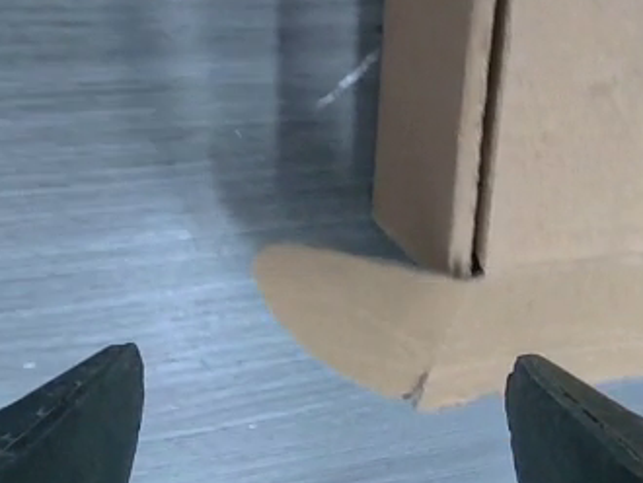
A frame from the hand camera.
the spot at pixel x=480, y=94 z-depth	6.8 inches
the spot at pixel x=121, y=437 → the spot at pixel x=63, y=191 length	3.9 inches
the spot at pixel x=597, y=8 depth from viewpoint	6.8 inches
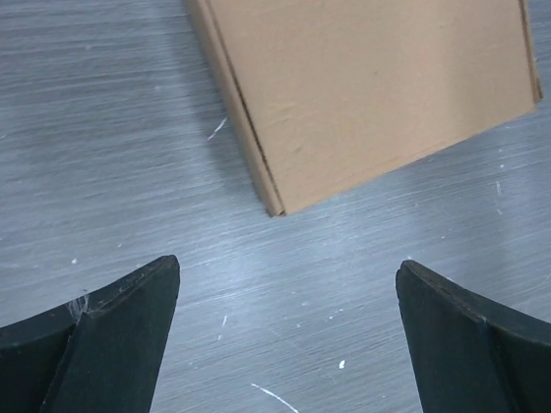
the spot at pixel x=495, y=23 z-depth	12.4 inches
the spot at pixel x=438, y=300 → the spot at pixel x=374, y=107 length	8.7 inches
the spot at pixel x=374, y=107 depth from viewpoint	11.7 inches
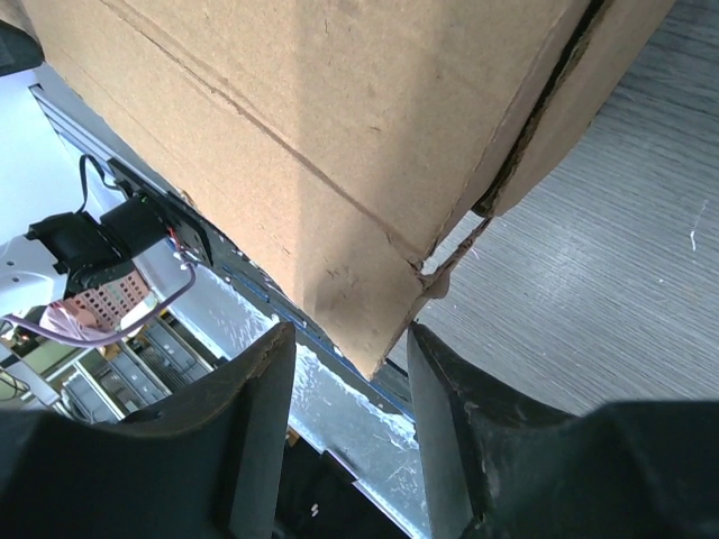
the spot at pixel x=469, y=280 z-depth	9.6 inches
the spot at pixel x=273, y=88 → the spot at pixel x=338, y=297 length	2.3 inches
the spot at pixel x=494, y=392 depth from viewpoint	3.3 inches
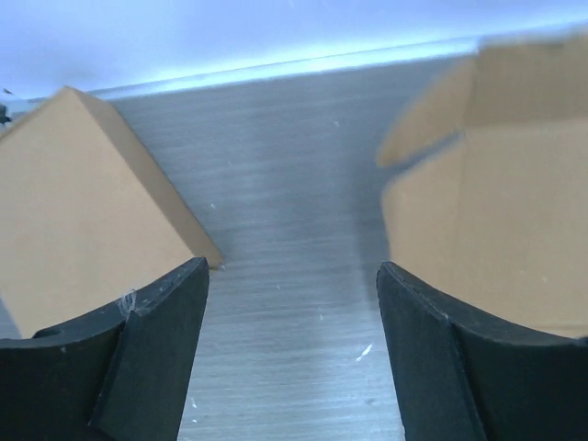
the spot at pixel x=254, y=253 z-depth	15.8 inches
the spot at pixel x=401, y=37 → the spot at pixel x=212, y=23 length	8.6 inches
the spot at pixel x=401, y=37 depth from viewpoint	16.7 inches
